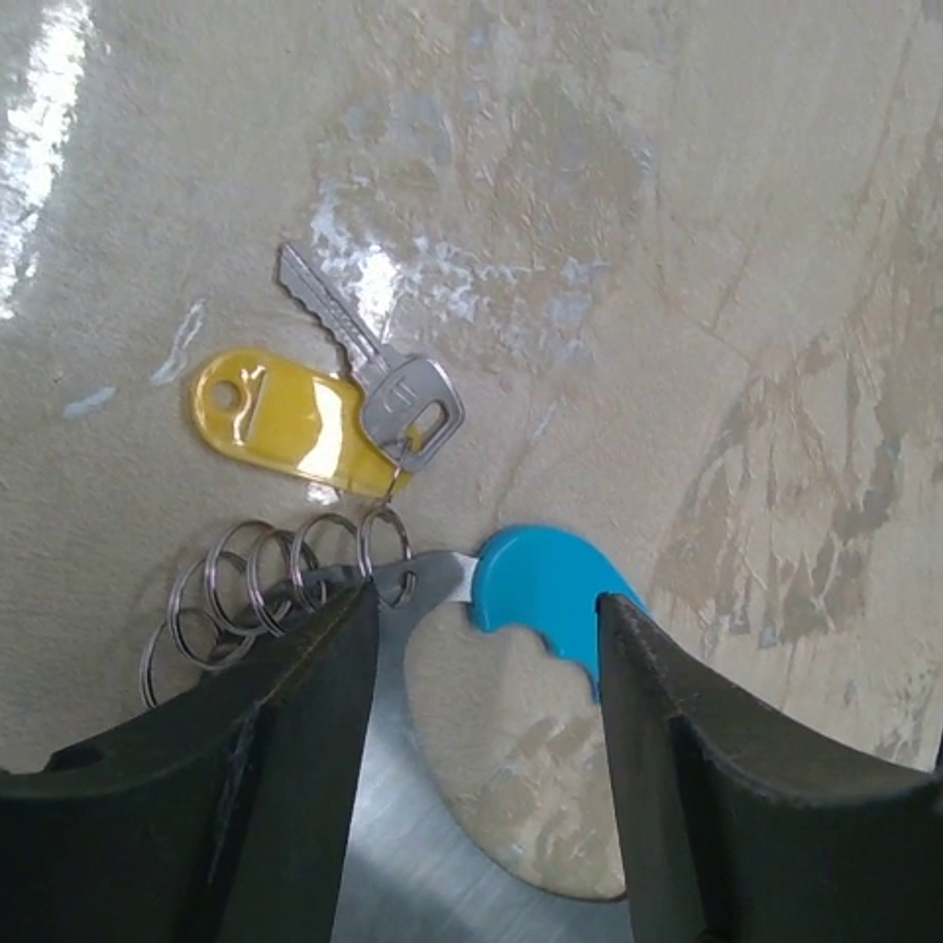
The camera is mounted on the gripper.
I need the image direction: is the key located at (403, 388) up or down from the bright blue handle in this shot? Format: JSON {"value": "up"}
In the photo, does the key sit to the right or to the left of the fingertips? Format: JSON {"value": "left"}
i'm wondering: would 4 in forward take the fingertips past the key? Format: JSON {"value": true}
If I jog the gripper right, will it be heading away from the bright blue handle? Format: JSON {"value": false}
